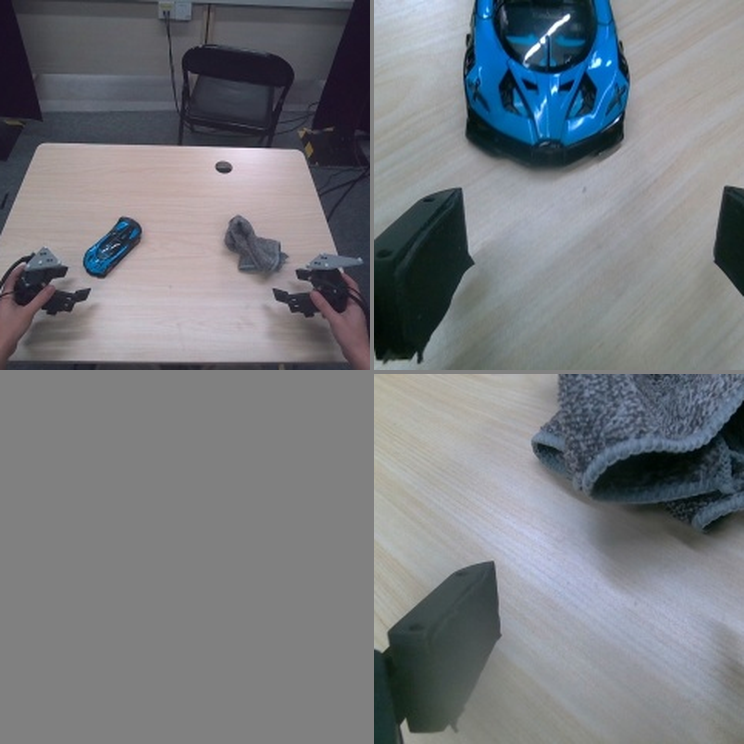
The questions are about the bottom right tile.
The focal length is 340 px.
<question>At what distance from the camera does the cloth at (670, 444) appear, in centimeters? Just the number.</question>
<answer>9.9</answer>
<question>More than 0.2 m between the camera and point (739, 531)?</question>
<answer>nope</answer>
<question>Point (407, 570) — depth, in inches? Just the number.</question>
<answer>6.4</answer>
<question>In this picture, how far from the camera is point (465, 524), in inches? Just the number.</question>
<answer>6.6</answer>
